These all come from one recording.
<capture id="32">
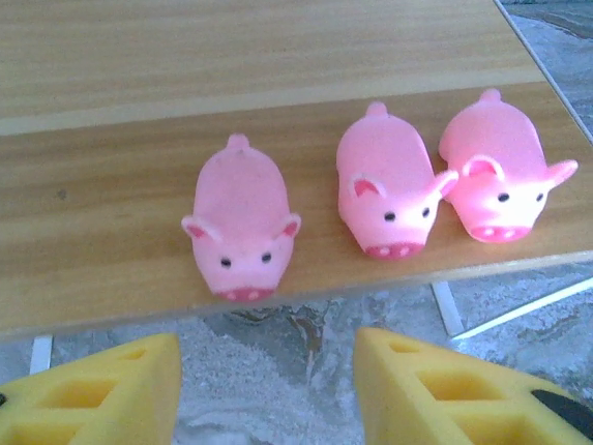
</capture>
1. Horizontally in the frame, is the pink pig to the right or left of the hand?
right
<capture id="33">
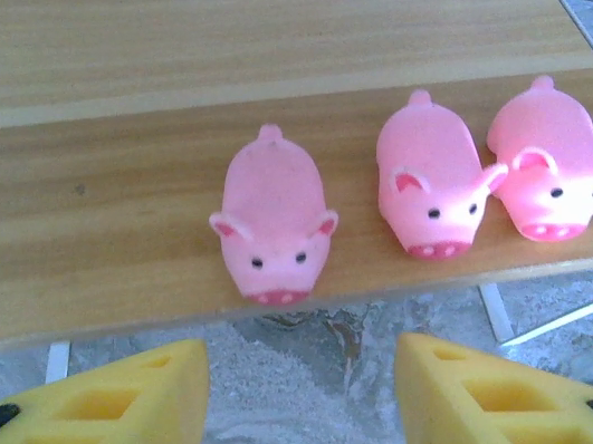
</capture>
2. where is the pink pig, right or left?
right
